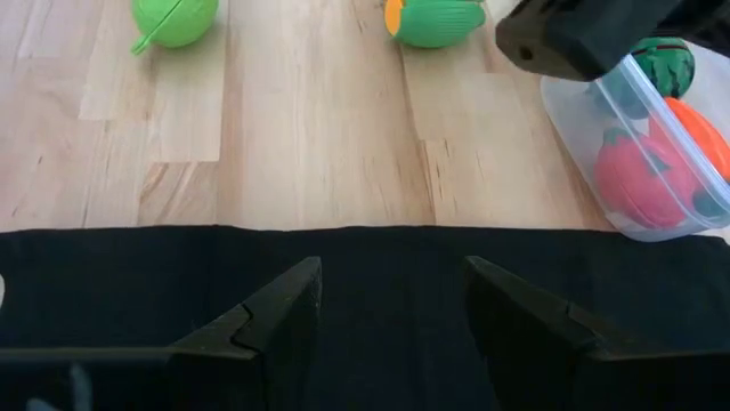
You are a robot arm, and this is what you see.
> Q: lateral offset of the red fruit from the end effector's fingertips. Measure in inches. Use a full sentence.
Measured left/right from the fingertips, the red fruit sits 6.3 in to the right.
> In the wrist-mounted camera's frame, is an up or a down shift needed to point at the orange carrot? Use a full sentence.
As shown by the wrist cam, the gripper reaches the orange carrot in aim by moving up.
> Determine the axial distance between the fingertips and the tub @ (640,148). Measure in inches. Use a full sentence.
The forward distance from the fingertips along the gripper's pointing direction to the tub is 4.9 in.
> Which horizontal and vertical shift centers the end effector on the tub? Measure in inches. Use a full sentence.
Getting the TCP in line with the tub takes 6.1 in to the right and 0.5 in up.
